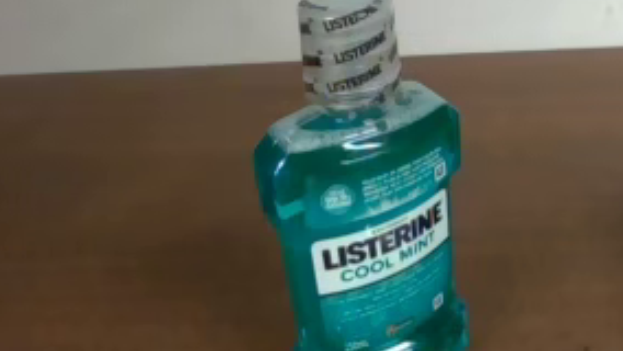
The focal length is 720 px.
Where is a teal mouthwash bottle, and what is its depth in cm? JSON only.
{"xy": [360, 154], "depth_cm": 23.8}
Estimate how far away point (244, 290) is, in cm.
37.2
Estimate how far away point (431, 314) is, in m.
0.287
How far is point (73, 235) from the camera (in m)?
0.421
